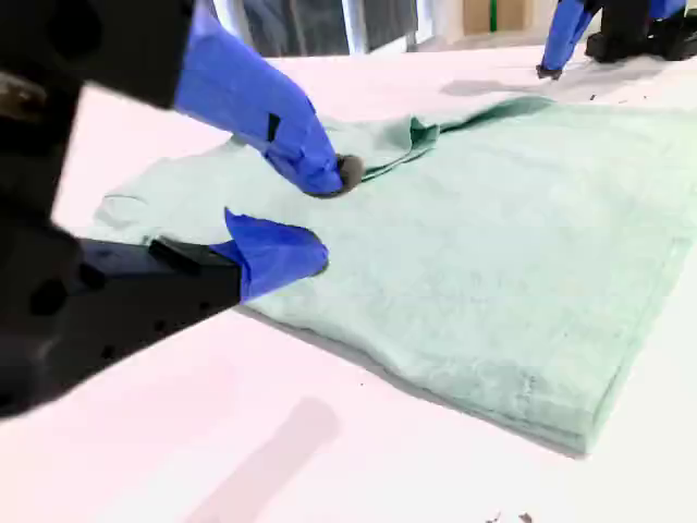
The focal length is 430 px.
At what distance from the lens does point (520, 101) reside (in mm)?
240

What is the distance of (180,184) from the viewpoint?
0.239m

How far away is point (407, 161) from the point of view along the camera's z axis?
21.9 cm
